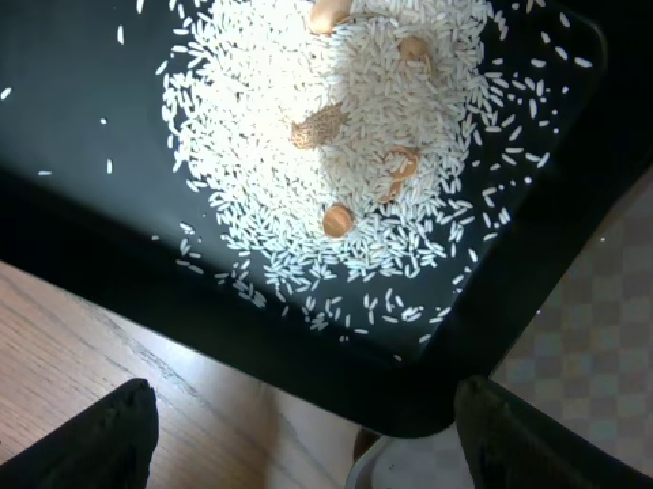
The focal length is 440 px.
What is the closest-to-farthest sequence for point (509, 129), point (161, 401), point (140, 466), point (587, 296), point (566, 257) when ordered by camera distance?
point (140, 466), point (566, 257), point (509, 129), point (587, 296), point (161, 401)

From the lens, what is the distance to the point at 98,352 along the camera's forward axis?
225 millimetres

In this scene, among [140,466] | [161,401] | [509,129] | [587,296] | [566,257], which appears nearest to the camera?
[140,466]

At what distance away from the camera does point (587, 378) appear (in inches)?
8.47

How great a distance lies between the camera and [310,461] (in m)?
0.240

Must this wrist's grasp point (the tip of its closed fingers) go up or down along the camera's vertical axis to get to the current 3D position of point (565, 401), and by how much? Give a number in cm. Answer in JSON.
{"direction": "down", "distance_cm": 4.2}

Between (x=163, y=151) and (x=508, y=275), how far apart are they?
15.5 centimetres

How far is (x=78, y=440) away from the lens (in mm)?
65

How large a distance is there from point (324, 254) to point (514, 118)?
0.096 m

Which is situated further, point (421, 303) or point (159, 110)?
point (421, 303)

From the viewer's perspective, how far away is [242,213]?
19.5 centimetres

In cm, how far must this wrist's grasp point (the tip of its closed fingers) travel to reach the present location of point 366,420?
9.4

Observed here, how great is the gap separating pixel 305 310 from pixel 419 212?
0.069 metres

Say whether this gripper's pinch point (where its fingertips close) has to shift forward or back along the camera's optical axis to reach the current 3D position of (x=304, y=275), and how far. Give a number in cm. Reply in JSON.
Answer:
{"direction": "forward", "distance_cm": 10.9}

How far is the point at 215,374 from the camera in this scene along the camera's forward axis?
22.6cm

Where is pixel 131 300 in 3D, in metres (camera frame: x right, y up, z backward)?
(-0.079, -0.023, -0.175)

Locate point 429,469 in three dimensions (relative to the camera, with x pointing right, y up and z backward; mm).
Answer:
(54, -118, -234)

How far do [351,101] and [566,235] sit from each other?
0.313ft

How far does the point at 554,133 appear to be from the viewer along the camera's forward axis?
18.3cm

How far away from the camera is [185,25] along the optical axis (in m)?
0.174

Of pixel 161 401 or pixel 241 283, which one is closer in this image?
pixel 241 283

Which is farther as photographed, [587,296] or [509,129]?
[587,296]

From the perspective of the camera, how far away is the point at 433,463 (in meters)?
0.233

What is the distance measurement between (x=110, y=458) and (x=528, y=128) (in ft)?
0.596

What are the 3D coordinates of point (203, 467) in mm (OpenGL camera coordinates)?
(-70, -127, -245)

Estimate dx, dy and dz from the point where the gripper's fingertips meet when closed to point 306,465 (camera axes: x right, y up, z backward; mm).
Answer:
(-5, -88, -147)

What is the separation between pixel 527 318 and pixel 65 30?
216 millimetres
